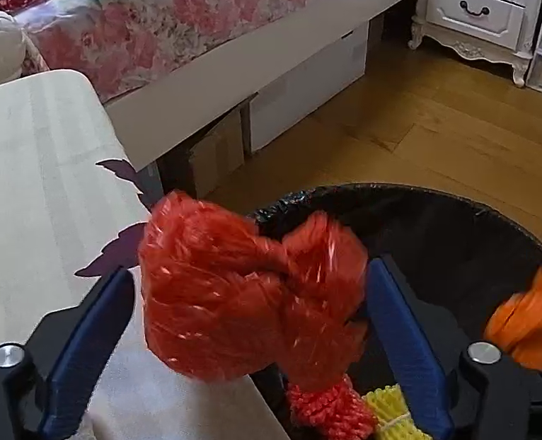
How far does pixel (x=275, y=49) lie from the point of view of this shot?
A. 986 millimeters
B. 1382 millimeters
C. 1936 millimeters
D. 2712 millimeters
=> A
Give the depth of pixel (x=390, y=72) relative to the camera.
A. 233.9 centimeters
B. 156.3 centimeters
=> B
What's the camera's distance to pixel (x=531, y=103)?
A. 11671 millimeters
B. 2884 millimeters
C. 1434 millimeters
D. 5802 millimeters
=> C
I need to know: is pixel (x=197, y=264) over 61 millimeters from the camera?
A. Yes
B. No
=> A
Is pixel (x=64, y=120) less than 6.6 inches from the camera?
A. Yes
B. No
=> B
